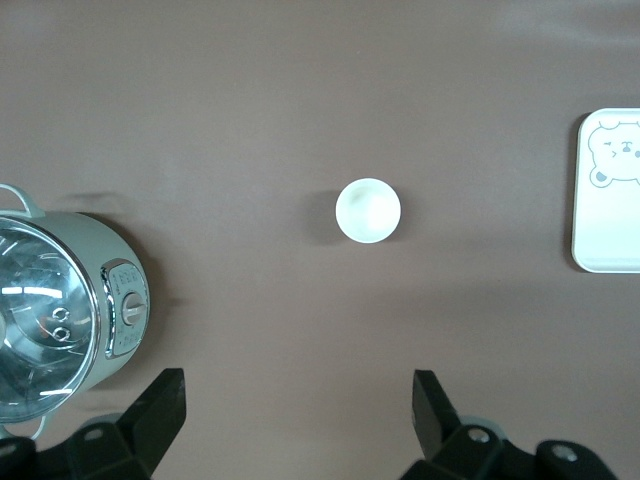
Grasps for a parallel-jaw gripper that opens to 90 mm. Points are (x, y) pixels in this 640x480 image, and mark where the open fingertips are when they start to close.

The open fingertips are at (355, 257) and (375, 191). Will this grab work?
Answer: No

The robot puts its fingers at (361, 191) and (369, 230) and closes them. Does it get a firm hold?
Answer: No

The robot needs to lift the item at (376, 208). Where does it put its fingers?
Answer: [[359, 176], [371, 245]]

